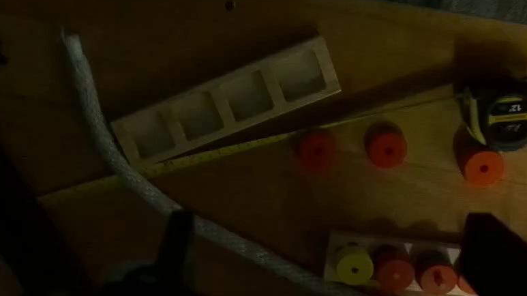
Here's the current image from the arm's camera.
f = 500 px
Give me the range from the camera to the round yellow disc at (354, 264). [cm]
49.2 centimetres
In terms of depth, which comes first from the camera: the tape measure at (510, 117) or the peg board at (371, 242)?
the tape measure
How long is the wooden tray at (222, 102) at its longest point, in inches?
8.4 inches
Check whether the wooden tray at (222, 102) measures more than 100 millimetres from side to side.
no
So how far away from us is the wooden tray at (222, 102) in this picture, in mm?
465 millimetres
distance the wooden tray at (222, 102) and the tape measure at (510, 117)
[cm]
25.1 centimetres
